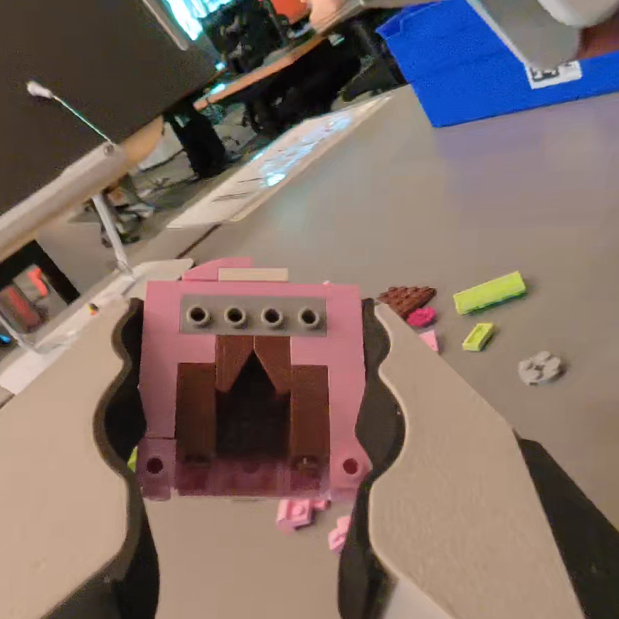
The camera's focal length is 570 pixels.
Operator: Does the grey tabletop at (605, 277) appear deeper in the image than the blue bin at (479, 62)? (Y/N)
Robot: N
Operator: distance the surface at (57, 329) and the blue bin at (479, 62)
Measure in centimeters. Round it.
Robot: They're about 51cm apart.
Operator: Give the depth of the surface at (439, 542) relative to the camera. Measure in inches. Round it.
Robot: The surface at (439, 542) sits about 3in away.
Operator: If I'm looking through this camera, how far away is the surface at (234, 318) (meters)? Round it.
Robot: Looks like 0.13m.
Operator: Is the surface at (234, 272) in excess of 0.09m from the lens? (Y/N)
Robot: Y
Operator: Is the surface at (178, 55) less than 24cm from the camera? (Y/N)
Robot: N
